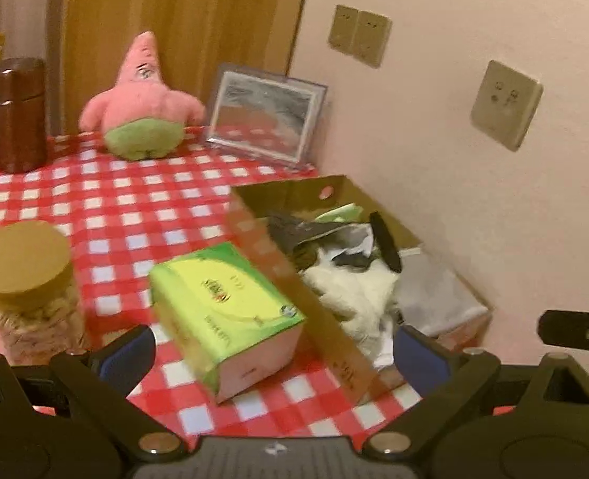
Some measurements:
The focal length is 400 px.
Say the depth of the spot at <154, 122>. Reply in plain English. Depth: 0.645 metres.
how far between the spot at <389, 250> and the spot at <514, 291>
Reply in plain English. It comes to 0.172 metres.
Looking at this photo, is the spot at <389, 250> or the spot at <337, 303> farther from where the picture was taken? Reply in plain English. The farther one is the spot at <389, 250>.
Am I right that the spot at <514, 291> is closer to the camera than the spot at <282, 394>, or not? no
